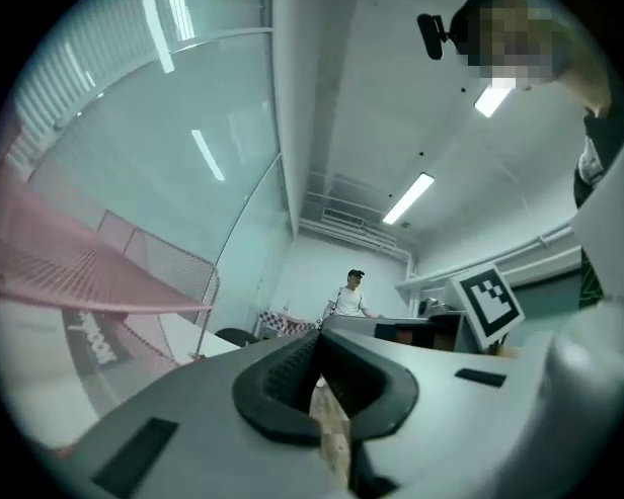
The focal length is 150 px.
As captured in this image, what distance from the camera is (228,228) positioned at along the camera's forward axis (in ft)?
3.45

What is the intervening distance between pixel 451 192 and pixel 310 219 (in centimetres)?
288.6

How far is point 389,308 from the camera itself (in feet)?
10.25

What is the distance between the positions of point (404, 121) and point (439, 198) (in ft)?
5.03

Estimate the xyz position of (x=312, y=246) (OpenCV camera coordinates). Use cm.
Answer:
(1.1, -7.0, 353.7)

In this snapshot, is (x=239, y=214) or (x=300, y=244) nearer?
(x=239, y=214)

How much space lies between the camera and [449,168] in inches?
65.88

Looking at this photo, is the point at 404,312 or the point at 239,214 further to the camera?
the point at 404,312

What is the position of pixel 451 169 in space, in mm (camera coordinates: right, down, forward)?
(2106, -1236, 1671)

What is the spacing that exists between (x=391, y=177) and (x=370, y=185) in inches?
17.55

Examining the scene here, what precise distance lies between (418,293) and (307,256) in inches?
104.92

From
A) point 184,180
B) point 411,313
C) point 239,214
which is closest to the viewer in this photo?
point 184,180

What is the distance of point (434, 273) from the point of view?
221.4 cm

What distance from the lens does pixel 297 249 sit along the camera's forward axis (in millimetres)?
3438

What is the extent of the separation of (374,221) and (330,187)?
1.35m

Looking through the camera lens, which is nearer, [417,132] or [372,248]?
[417,132]

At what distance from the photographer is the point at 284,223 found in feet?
7.97

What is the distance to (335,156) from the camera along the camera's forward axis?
236.7cm

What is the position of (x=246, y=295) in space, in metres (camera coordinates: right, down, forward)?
(-0.769, 0.534, 1.684)

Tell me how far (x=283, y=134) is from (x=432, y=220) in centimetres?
322.4

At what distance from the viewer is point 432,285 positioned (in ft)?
8.36

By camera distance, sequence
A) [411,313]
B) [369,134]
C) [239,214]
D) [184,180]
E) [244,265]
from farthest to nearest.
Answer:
[411,313] → [369,134] → [244,265] → [239,214] → [184,180]

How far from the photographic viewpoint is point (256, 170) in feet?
3.88
